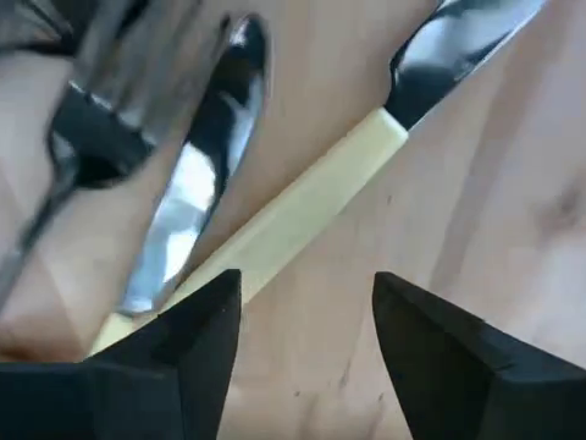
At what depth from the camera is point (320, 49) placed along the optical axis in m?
0.090

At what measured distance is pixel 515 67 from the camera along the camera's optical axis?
0.301 feet

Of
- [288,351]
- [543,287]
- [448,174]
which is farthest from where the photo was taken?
[288,351]

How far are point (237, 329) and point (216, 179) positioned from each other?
0.135ft

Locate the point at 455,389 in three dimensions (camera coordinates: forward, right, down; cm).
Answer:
(6.8, 2.8, 2.9)

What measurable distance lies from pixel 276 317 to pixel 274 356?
24mm

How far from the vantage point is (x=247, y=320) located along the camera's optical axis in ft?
0.478

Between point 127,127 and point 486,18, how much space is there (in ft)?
0.284

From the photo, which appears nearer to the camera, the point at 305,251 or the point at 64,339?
the point at 305,251

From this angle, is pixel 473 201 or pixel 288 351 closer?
pixel 473 201

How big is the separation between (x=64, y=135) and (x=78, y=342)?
0.314 ft

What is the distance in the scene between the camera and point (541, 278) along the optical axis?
0.129 m

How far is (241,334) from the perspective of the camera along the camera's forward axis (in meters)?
0.150

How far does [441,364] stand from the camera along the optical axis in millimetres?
72

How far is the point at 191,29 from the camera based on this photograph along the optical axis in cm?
8.7

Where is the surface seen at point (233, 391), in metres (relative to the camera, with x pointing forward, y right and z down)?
(0.175, -0.027, 0.077)

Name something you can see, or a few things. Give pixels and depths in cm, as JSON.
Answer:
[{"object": "cream-handled knife", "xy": [304, 201], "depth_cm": 11.4}, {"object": "dark steel fork", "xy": [78, 146], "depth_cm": 10.1}]

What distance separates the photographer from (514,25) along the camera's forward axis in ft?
0.284
